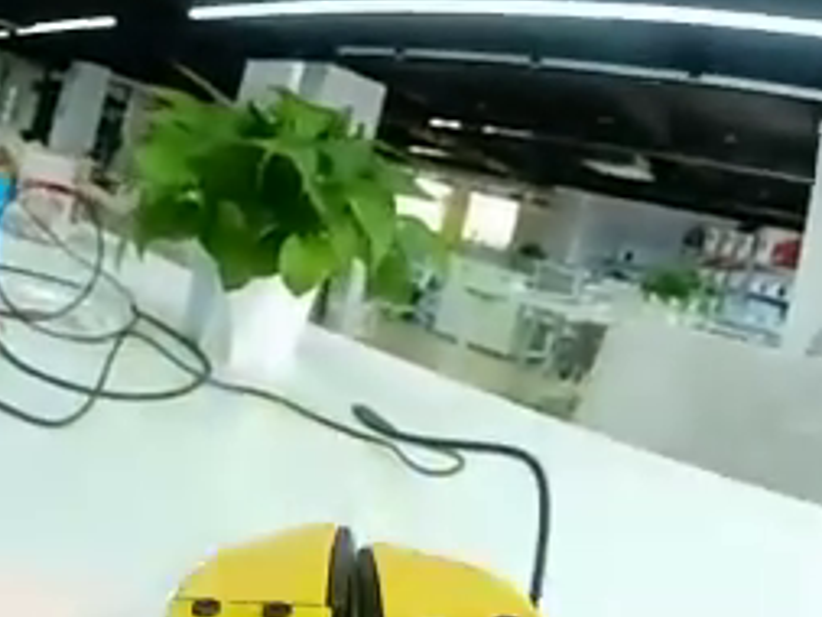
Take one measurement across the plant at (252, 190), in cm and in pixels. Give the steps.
True span ≈ 27.2 cm
Edges: (140, 186), (399, 197)
Apparent span = √((399 - 140)² + (197 - 186)²) = 259 px
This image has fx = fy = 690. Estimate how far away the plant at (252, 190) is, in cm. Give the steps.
Distance = focal length · true span / apparent span = 690 · 27.2 / 259 = 72.5 cm
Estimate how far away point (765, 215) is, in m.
4.809
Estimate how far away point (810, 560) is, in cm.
45.4
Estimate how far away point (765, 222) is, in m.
4.808
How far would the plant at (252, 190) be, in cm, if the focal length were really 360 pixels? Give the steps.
Distance = focal length · true span / apparent span = 360 · 27.2 / 259 = 37.8 cm
